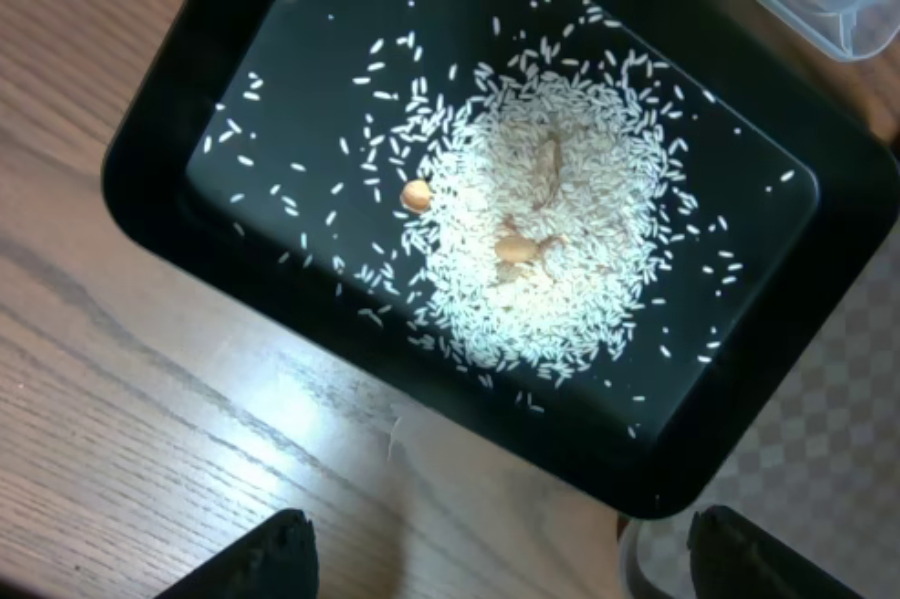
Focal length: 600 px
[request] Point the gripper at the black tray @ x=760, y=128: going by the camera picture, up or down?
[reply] To face the black tray head-on, the arm should shift in its camera frame up.
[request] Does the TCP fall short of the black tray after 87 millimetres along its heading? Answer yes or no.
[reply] Yes
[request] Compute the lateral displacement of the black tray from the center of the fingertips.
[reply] The horizontal offset in the image from the tool tip to the black tray is 119 millimetres right.
